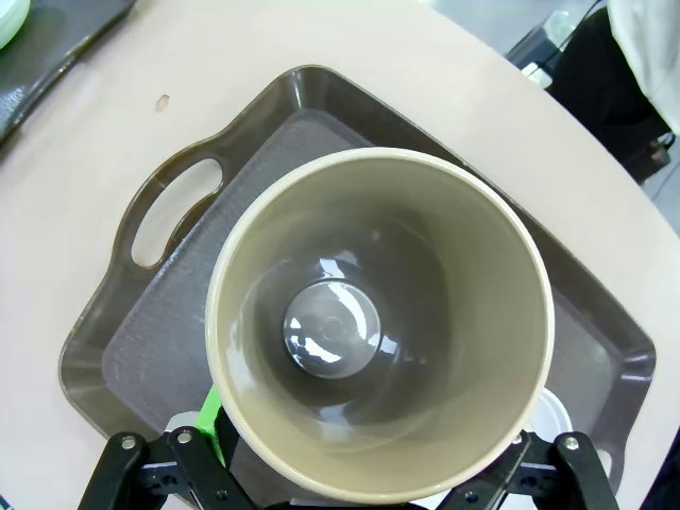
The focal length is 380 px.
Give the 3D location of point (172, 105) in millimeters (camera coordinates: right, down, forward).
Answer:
(-130, -121, 261)

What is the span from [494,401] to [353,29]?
310mm

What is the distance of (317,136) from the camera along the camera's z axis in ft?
0.872

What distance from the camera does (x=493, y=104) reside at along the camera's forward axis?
0.295 metres

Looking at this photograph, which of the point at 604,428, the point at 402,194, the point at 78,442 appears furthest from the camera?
the point at 604,428

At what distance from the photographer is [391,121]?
10.06 inches

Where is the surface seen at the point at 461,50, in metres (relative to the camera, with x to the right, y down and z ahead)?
(0.109, -0.193, 0.302)

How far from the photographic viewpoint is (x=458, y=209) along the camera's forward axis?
10.7 cm

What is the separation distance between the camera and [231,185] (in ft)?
0.834

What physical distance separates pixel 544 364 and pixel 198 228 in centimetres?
22.2

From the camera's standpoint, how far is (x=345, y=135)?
0.882 ft

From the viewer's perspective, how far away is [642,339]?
0.823 ft

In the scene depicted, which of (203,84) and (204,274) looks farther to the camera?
(203,84)

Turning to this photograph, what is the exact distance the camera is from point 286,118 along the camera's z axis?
0.263m

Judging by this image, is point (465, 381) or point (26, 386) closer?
point (465, 381)

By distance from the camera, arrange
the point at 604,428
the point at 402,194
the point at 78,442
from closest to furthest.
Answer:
the point at 402,194 → the point at 78,442 → the point at 604,428

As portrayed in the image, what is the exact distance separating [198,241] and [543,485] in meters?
0.233

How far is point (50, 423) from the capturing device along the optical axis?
0.210m

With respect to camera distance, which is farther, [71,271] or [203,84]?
[203,84]

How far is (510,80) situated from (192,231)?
29.9 cm

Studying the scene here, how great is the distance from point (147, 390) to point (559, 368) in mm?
298

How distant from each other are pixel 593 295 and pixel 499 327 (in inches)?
8.00

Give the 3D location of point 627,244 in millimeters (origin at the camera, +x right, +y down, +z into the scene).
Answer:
(268, -17, 291)
